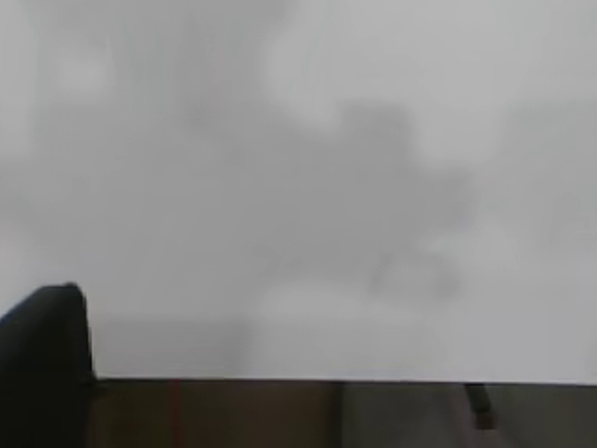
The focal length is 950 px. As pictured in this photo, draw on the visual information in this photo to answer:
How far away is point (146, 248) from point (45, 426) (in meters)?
0.226

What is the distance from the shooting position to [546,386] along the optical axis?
352 mm

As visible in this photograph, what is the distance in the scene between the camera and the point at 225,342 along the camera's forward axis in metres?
0.341

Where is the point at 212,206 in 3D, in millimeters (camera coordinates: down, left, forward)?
(-6, 30, 331)

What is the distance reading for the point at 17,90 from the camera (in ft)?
1.064

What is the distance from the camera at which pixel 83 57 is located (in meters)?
0.321

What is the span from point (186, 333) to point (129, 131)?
0.074 metres

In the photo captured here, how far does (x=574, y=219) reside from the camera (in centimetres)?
32.7

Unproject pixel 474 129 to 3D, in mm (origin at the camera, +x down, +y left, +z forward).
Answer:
(-32, -60, 321)

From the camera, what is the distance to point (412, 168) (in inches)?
12.80

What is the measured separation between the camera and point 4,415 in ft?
0.327

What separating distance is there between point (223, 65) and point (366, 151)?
0.187 ft

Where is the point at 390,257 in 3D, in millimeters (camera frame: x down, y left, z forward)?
(12, -32, 332)

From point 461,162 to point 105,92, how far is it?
0.124m

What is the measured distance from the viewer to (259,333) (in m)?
0.340

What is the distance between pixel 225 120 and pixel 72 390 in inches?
8.40

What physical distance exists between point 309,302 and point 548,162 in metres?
0.096

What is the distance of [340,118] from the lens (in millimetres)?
322
